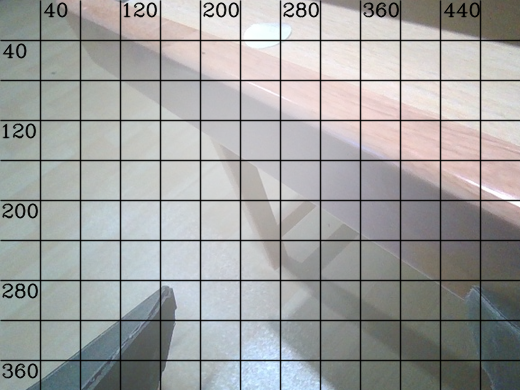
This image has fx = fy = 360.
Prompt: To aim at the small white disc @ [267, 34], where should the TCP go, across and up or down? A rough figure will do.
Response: Left by 2 centimeters and up by 6 centimeters

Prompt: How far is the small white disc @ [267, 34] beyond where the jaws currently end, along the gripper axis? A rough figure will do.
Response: Approx. 14 centimeters

